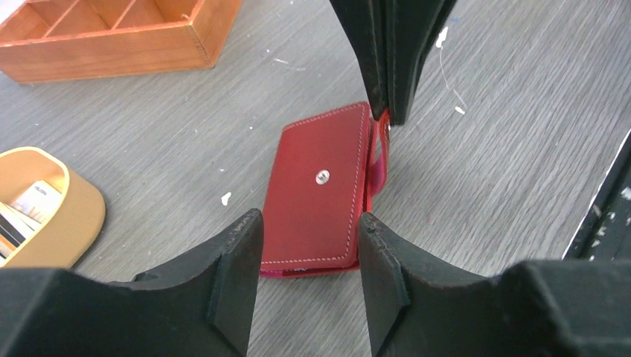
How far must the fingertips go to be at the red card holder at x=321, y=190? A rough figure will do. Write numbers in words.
Three centimetres
